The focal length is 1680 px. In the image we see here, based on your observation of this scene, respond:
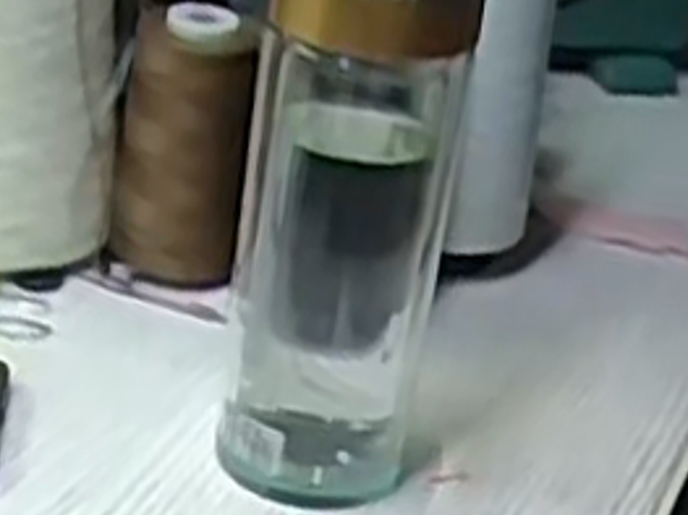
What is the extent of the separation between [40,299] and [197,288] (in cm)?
6.4

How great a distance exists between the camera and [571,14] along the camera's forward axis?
34.90 inches

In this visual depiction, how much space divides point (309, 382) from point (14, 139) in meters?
0.16

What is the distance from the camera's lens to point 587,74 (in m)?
0.94

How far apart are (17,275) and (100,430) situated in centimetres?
10.1

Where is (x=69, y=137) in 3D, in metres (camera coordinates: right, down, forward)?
(-0.108, -0.048, 0.661)

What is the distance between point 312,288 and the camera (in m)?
0.64

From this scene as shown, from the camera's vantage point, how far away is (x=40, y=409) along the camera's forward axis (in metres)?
0.60

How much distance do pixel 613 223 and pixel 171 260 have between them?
0.748 feet

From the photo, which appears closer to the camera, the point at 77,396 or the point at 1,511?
the point at 1,511

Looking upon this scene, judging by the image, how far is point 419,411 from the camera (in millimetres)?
621

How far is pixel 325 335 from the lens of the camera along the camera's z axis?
0.66 metres

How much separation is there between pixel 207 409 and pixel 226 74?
0.13 m

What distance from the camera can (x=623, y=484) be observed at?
61.5 centimetres

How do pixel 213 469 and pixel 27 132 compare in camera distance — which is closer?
pixel 213 469

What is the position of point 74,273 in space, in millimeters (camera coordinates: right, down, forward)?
(-110, 6, 682)

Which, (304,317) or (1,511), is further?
(304,317)

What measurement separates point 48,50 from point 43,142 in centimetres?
3.6

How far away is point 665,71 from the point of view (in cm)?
96.9

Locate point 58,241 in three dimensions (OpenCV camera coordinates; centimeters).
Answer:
(-11.5, -0.6, 67.2)

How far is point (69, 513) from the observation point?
54.9 centimetres
